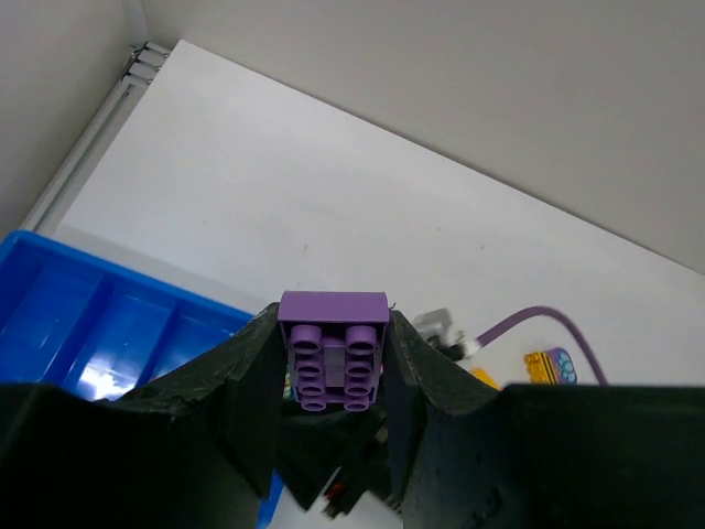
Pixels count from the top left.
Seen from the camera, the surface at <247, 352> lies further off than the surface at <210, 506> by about 25 mm.
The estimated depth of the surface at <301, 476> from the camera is 307 mm.
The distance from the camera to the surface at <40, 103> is 511 mm.
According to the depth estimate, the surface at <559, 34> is 528 mm from the camera.
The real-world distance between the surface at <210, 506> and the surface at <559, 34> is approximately 627 mm.
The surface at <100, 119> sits 607 mm from the camera.
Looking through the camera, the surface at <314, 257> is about 617 mm away.
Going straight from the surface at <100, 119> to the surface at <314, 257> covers 360 mm.
